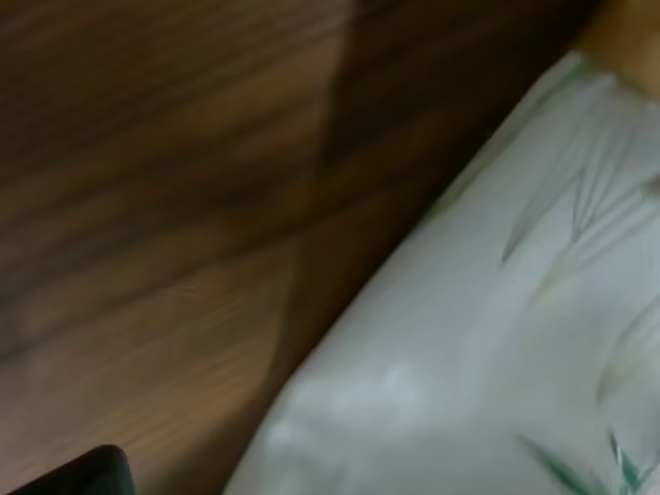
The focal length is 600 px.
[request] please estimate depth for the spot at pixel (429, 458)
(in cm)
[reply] Approximately 10 centimetres.
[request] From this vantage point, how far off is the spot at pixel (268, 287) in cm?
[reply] Roughly 12 centimetres.
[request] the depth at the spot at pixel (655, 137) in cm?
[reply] 8 centimetres, roughly.
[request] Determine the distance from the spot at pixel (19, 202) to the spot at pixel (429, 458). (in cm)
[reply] Best guess: 8 centimetres.
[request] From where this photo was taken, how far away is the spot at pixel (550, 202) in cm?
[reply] The depth is 9 centimetres.
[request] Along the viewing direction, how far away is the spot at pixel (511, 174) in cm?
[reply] 9 centimetres, roughly.
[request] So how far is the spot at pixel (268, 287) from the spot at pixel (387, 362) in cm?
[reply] Looks like 3 centimetres.
